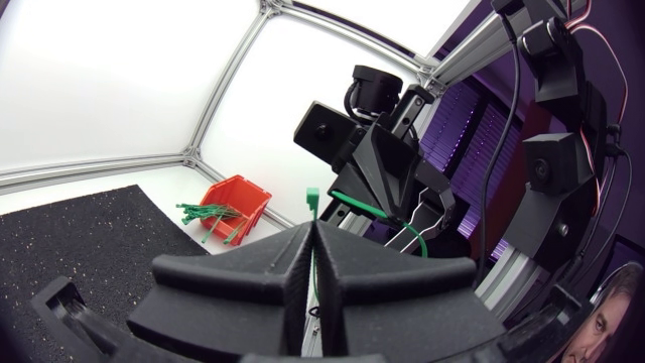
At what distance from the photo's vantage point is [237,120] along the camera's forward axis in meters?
0.864

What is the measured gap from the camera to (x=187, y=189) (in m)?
0.710

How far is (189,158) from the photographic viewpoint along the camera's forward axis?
857 millimetres

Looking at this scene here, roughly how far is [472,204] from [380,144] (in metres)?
2.820

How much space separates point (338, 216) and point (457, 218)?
1.894m

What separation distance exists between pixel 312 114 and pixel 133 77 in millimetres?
598

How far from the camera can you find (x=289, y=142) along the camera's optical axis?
83.6 cm

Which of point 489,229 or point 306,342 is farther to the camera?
point 489,229

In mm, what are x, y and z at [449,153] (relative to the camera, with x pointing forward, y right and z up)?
(2299, 1577, 126)

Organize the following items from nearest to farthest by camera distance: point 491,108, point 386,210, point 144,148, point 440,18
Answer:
1. point 386,210
2. point 440,18
3. point 144,148
4. point 491,108

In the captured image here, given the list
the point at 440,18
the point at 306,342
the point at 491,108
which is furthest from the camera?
the point at 491,108

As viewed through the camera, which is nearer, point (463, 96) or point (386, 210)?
point (386, 210)

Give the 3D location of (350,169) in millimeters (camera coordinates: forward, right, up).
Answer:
(172, 28, -4)

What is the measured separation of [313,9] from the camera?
2.500 feet

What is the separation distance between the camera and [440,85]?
66.5 cm

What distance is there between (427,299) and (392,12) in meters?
0.695

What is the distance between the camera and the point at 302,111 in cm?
81.8

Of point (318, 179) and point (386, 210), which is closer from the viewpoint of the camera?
point (386, 210)

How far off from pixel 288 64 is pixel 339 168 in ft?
2.392

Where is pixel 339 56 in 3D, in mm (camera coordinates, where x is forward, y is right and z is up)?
(777, 96, 399)

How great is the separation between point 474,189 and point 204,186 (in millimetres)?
2736

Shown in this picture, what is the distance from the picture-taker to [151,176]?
630 millimetres

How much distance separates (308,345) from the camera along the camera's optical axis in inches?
13.64
